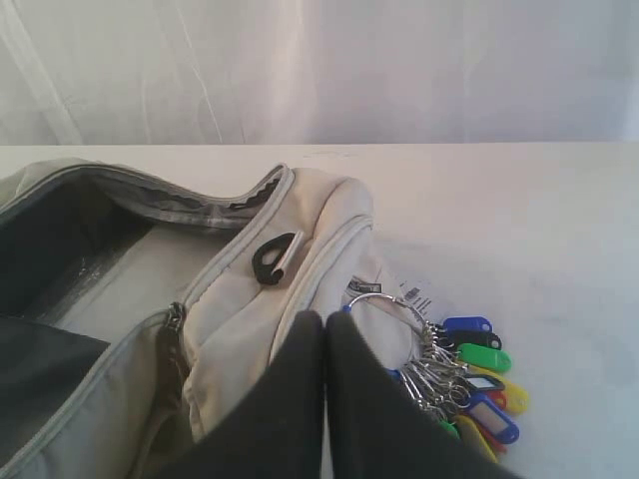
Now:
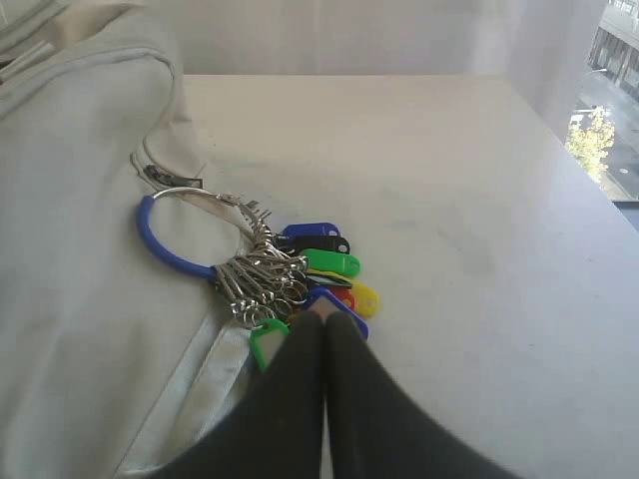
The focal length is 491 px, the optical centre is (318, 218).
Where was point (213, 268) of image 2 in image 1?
[396, 372]
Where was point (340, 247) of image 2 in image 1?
[493, 343]
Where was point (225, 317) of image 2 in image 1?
hidden
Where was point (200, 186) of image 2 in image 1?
[379, 290]
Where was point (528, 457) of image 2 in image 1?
out of view
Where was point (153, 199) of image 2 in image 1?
[349, 308]
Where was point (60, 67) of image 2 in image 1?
[321, 270]
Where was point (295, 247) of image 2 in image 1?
[453, 341]
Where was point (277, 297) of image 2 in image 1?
[446, 399]
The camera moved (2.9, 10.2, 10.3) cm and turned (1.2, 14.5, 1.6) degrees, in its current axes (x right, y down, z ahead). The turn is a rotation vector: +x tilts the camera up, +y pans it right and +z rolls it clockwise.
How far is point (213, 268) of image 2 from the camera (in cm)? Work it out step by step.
Match in image 1: (396, 372)
Lens distortion: small
Without the rotation = (396, 372) rotated by (-1.2, -14.5, -1.6) degrees = (275, 381)
Disparity in y = 381 - 268 = 113 px
Pixels from centre = 381 - 218 = 163 px
Depth = (focal length * move down - pixels from centre * move ahead) / disparity = (491 * 10.2 - 163 * 10.3) / 113 = (5008.2 - 1678.9) / 113 = 3329.3 / 113 = 29.5 cm
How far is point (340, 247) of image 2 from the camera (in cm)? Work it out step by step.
Match in image 1: (493, 343)
Lens distortion: small
Without the rotation = (493, 343) rotated by (-1.2, -14.5, -1.6) degrees = (366, 344)
Disparity in y = 344 - 247 = 97 px
Pixels from centre = 344 - 218 = 126 px
Depth = (focal length * move down - pixels from centre * move ahead) / disparity = (491 * 10.2 - 126 * 10.3) / 97 = (5008.2 - 1297.8) / 97 = 3710.4 / 97 = 38.3 cm
